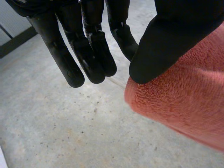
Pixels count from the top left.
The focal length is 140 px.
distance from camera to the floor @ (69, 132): 577 mm.
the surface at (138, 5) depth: 1068 mm.
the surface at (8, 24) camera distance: 1050 mm.
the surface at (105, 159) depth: 482 mm.
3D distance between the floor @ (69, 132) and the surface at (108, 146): 183 mm.
